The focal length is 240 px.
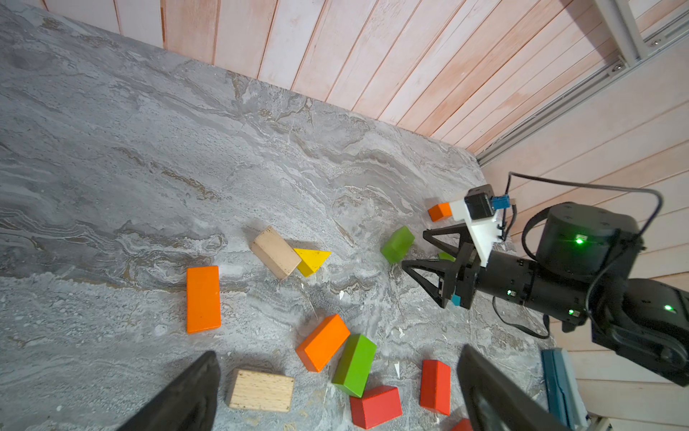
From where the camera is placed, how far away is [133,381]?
0.214 metres

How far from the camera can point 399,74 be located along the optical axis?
1.604 ft

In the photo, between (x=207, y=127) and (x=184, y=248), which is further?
(x=207, y=127)

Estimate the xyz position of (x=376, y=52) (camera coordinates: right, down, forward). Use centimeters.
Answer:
(7.0, -28.7, 44.2)

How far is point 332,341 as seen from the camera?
288 millimetres

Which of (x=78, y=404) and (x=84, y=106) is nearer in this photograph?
(x=78, y=404)

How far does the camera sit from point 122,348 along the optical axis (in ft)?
0.718

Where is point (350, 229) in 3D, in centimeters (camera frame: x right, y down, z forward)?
(2.0, 1.4, 40.3)

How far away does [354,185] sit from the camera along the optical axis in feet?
1.469

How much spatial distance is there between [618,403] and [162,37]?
3.764 feet

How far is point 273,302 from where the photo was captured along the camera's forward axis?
299 millimetres

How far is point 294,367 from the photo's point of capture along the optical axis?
0.931 feet

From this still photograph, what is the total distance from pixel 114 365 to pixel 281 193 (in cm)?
24.6

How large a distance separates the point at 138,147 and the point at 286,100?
0.247 meters

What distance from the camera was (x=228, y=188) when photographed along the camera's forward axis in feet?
1.068

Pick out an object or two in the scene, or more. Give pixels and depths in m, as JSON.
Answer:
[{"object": "green brick", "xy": [398, 243], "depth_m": 0.403}, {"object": "tan brick", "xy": [275, 251], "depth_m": 0.296}, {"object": "yellow wedge", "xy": [310, 260], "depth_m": 0.316}]

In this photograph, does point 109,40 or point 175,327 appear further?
point 109,40

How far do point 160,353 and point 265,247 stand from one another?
0.135 m
